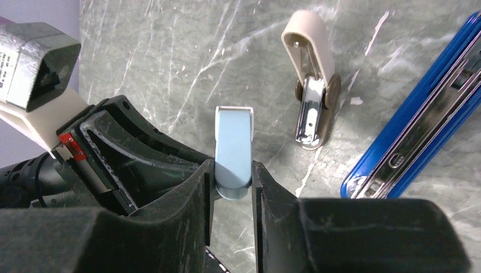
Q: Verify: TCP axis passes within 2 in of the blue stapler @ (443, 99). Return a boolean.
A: False
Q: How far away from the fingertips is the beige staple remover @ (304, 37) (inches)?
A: 3.3
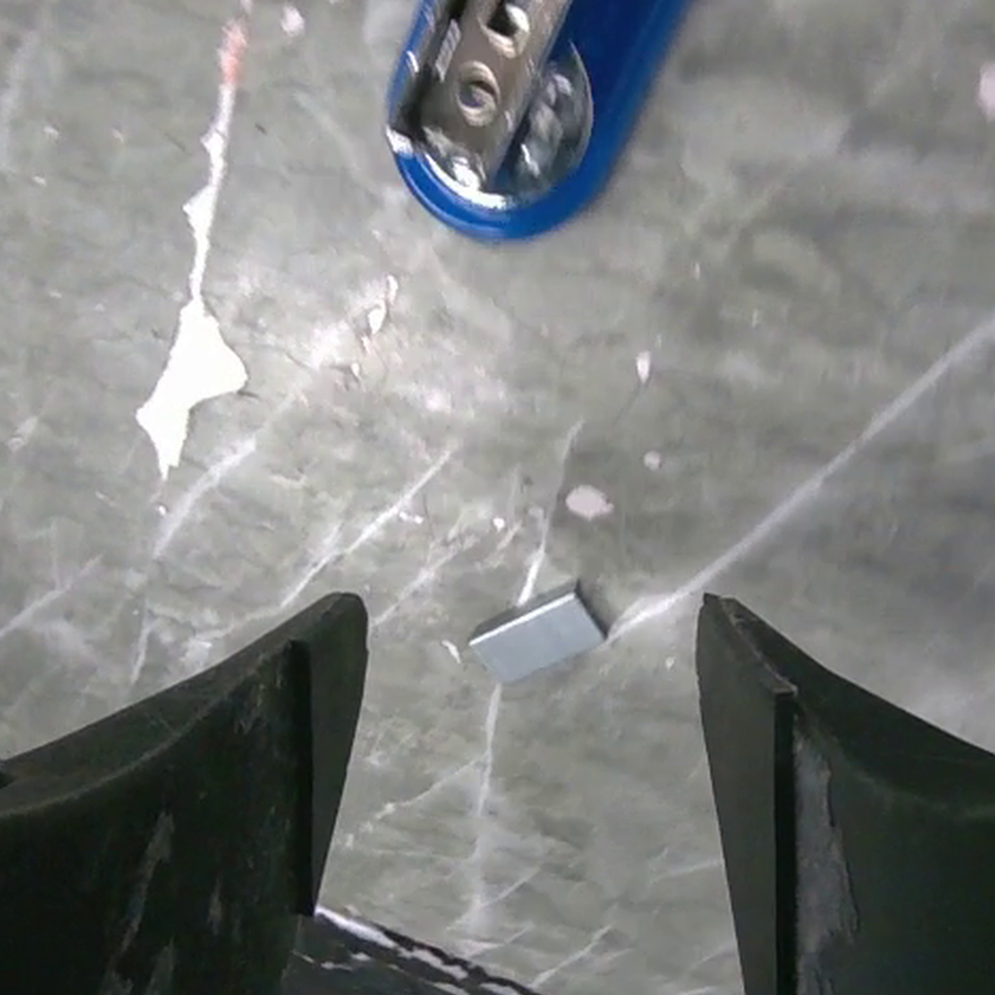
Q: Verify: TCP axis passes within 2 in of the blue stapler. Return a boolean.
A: False
